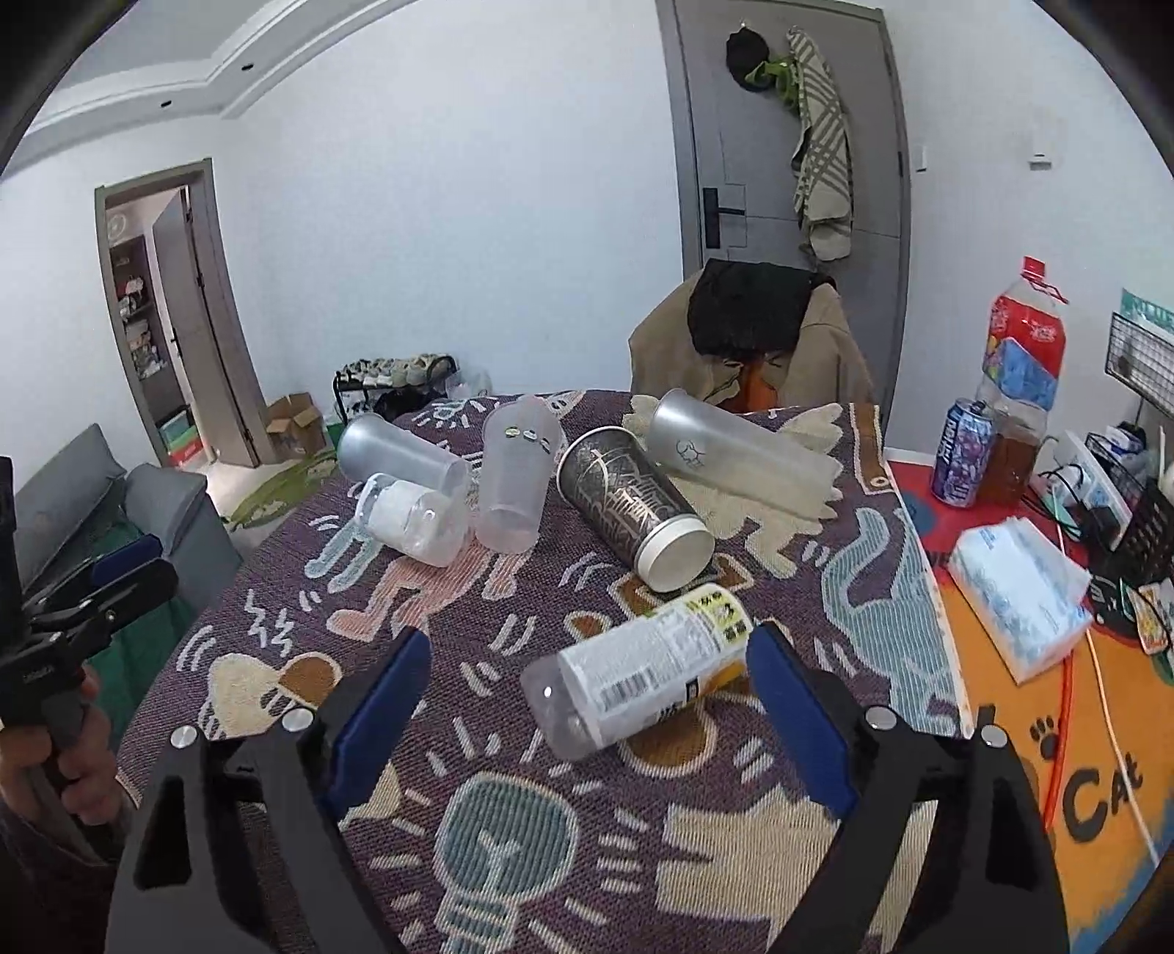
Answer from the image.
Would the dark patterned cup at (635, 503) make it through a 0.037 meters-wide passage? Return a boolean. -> false
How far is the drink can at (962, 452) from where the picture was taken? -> Roughly 35.6 centimeters from the viewpoint.
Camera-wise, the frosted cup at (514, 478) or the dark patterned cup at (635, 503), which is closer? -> Closer: the dark patterned cup
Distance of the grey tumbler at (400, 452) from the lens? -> Estimated at 45.4 centimeters.
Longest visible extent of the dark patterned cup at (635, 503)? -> About 15.6 centimeters.
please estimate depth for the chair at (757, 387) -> 92.6 centimeters from the camera.
